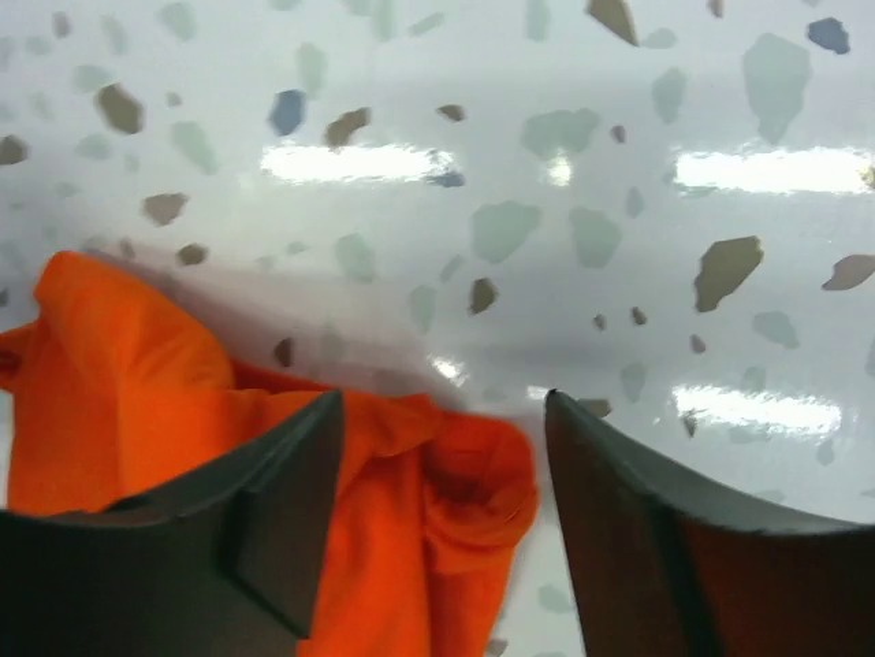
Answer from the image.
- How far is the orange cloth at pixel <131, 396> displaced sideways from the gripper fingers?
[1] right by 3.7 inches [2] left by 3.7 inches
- 2
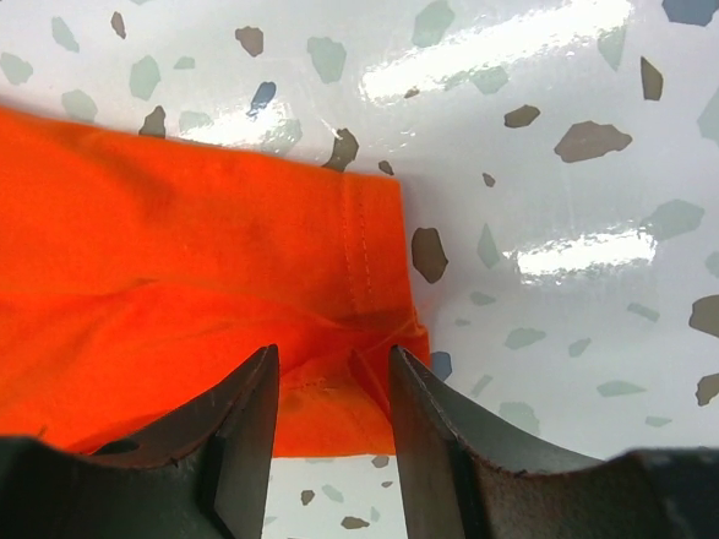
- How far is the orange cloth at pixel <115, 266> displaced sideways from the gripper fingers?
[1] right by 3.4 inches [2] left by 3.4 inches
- 2
